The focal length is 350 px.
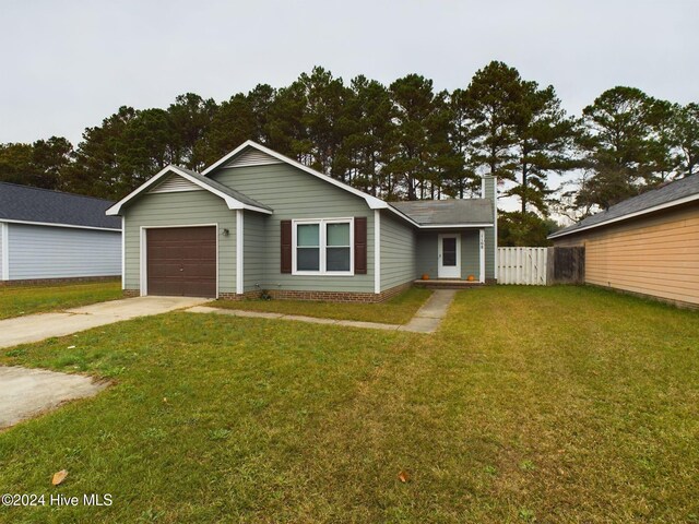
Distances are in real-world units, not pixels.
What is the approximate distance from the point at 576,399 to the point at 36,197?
23.5 meters

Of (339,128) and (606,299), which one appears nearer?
(606,299)

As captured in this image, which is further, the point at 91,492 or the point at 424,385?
the point at 424,385

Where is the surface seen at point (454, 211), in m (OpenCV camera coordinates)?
(5.01, -2.41, 16.80)

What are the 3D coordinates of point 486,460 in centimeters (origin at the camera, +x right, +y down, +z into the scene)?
(99, 143, 254)

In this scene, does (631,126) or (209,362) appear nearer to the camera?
(209,362)

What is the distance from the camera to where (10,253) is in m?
15.1

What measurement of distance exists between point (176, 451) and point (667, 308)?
11.4 metres

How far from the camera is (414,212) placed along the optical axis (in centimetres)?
1747

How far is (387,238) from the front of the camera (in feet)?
35.9

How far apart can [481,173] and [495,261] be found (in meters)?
12.9

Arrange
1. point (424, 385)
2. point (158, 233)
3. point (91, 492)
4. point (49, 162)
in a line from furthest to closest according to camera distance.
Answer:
point (49, 162)
point (158, 233)
point (424, 385)
point (91, 492)

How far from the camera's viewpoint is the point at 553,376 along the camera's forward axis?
4.23 meters

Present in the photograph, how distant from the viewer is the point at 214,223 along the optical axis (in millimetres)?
10102

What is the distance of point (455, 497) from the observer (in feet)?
7.06

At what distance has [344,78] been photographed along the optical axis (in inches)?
1067

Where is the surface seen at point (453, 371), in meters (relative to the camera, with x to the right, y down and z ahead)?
(1.29, 1.36, 4.38)

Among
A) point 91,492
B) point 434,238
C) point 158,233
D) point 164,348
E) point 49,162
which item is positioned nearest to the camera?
point 91,492

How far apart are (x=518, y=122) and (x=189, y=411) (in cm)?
2731

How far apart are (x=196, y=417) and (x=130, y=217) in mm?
9923

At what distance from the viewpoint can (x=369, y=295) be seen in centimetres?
1014

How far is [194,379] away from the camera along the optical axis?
3.98 metres

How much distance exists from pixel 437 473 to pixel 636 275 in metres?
12.5
